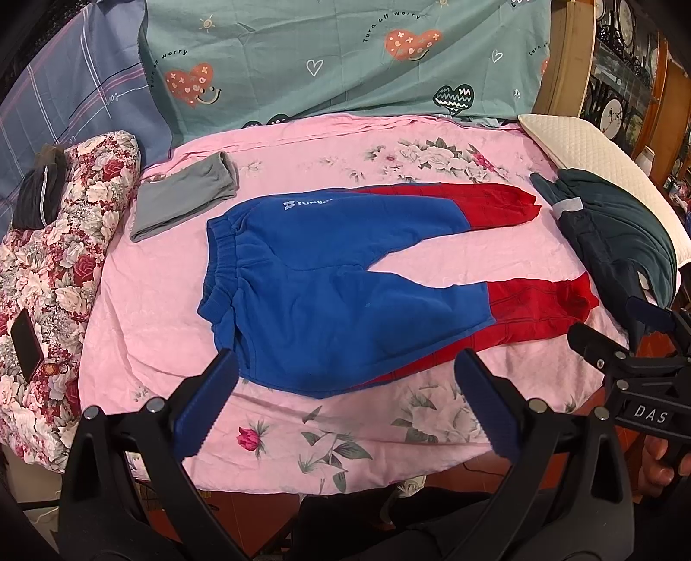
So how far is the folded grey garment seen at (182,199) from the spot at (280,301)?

0.342 meters.

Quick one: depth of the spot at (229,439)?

0.232 meters.

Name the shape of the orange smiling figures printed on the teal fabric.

Heart-shaped

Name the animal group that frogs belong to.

Frogs are amphibians.

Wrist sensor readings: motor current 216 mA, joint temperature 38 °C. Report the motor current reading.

216 mA

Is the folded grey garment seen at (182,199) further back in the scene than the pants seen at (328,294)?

Yes.

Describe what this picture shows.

Blue and red pants lie spread out on a pink floral sheet, with other folded or crumpled fabric items around them and black gripper jaws in the foreground.

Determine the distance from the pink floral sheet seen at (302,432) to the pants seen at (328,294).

0.171 meters.

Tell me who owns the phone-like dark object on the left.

Can't tell from the photo.

